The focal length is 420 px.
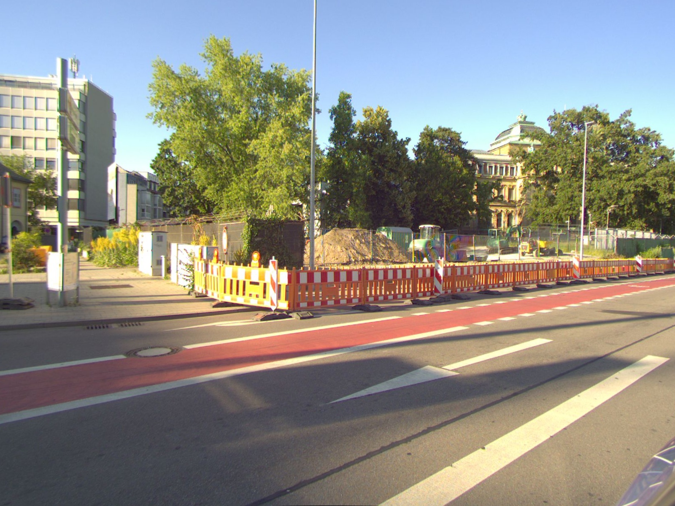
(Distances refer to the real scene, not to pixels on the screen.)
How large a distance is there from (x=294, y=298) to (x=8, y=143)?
79.1 metres

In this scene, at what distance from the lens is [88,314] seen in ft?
29.2

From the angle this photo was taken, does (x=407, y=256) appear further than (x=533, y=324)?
Yes

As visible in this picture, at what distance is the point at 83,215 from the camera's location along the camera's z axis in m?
71.3

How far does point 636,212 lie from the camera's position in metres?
61.5

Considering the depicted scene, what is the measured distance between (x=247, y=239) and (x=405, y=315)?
767 cm

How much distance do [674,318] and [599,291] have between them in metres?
6.73

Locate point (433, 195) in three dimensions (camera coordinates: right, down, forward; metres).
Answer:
(11.79, -6.75, 51.32)

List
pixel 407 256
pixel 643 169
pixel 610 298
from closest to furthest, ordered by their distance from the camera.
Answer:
pixel 610 298 < pixel 407 256 < pixel 643 169

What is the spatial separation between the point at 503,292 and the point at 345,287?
5.73 m

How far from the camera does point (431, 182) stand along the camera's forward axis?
172 feet

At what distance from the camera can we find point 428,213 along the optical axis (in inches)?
2032

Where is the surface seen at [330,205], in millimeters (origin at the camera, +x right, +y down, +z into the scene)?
(-773, -5141, 47567)

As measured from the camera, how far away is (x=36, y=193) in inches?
2420

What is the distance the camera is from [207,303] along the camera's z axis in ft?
35.3

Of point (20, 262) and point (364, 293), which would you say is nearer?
point (364, 293)

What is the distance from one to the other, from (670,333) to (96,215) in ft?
276

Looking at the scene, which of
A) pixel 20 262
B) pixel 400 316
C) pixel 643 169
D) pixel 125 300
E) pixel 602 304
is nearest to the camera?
pixel 400 316

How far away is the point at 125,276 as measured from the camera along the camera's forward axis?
1660cm

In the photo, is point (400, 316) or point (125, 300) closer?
point (400, 316)

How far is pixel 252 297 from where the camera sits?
40.0ft

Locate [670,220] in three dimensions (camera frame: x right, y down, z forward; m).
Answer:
(54.14, -5.13, 69.07)

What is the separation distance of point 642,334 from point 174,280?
1377 centimetres
